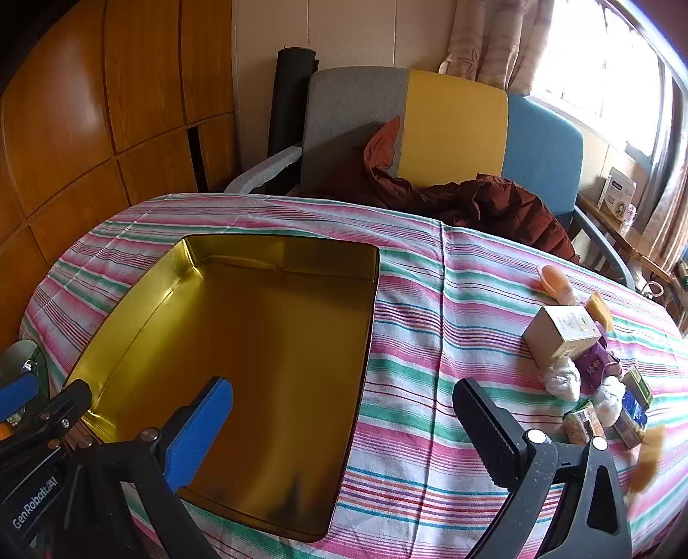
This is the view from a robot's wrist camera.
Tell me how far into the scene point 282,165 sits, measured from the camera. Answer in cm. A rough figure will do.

Around 80 cm.

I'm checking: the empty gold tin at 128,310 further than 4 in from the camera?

yep

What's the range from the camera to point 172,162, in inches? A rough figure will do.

32 in from the camera.

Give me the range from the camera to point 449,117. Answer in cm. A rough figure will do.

Point 449,117 sits about 70 cm away.

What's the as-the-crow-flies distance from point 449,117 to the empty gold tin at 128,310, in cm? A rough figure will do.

About 102 cm apart.

